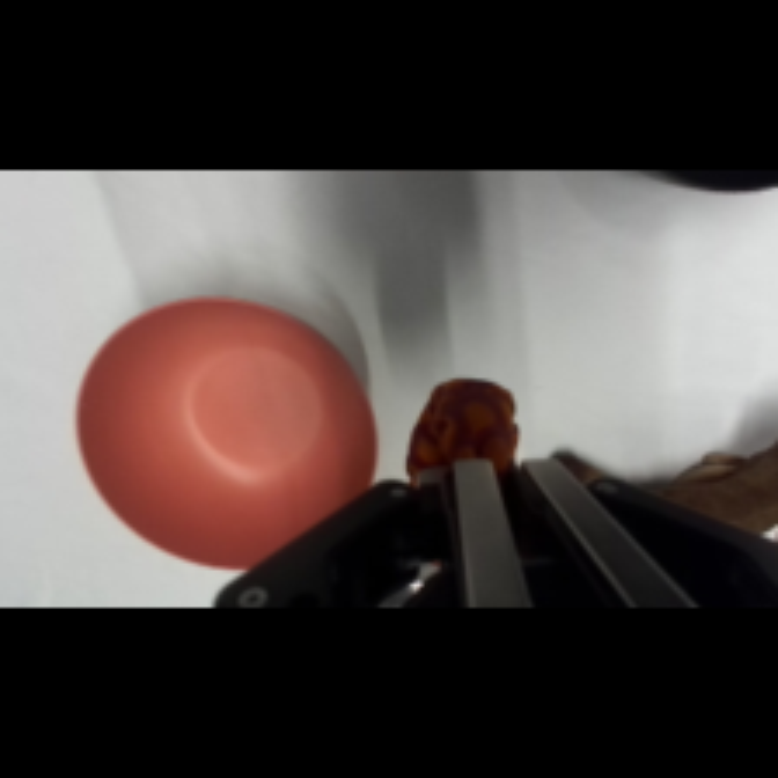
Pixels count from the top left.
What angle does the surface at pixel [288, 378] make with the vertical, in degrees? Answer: 88
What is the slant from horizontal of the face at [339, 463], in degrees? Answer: 58
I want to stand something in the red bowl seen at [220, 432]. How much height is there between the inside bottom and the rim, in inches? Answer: 2.2
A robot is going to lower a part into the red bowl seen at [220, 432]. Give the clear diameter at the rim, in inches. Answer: 6.2
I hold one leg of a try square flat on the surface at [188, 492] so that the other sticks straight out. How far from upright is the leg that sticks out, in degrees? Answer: 61
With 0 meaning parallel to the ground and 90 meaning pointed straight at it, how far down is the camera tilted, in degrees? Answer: 73
